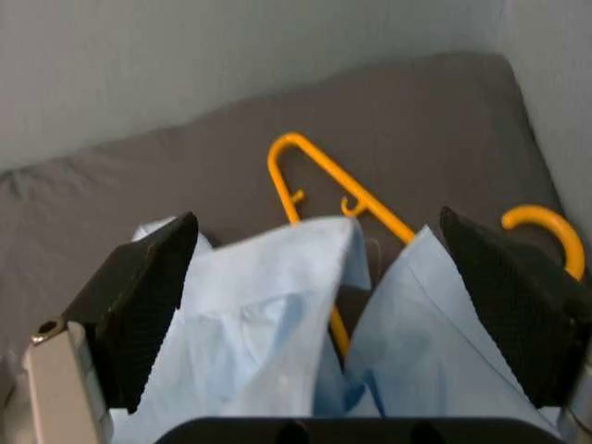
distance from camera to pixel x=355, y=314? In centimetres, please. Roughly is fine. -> Around 28 centimetres
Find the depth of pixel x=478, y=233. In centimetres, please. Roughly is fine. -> Around 10 centimetres
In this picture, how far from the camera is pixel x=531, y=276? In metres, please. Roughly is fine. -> Around 0.08 metres
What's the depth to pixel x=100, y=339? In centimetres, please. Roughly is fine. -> Around 7 centimetres
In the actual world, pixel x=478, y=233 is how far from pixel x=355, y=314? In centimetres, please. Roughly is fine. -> Around 19 centimetres
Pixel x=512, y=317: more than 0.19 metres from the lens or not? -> No
